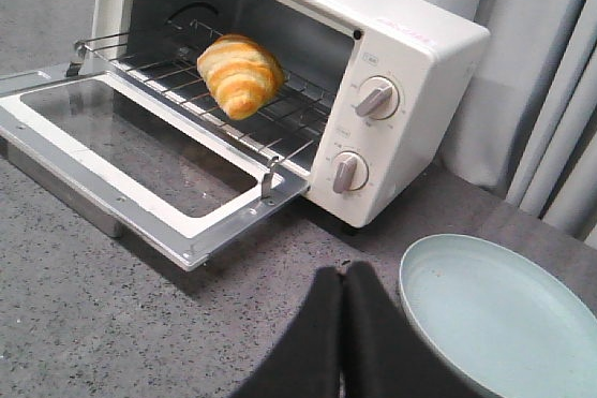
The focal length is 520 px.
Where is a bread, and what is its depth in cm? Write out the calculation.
Position in the image: (241, 73)
Edge pixels: (212, 95), (267, 51)
Apparent size = sqrt((267 - 212)^2 + (95 - 51)^2) = 70 px
Real size: about 7.1 cm
Distance = focal length * real size / apparent size = 520 * 7.1 / 70 = 52.7 cm
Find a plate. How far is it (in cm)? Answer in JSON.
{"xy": [516, 334], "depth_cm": 46.7}
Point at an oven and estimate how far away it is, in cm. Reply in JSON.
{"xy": [120, 129], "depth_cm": 54.8}
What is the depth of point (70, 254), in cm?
38.7
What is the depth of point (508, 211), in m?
0.679
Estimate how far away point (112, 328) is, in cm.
34.5
